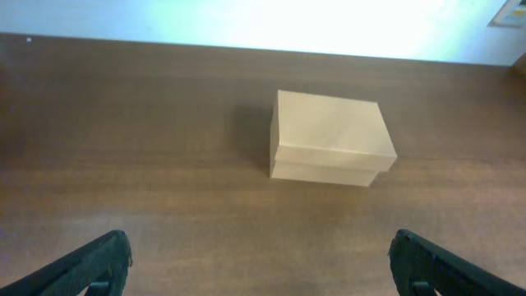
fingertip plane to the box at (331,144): 31.7 cm
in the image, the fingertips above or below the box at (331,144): below
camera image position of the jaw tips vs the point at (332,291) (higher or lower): higher
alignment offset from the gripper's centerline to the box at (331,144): 10.9 cm to the right; 11.0 cm down
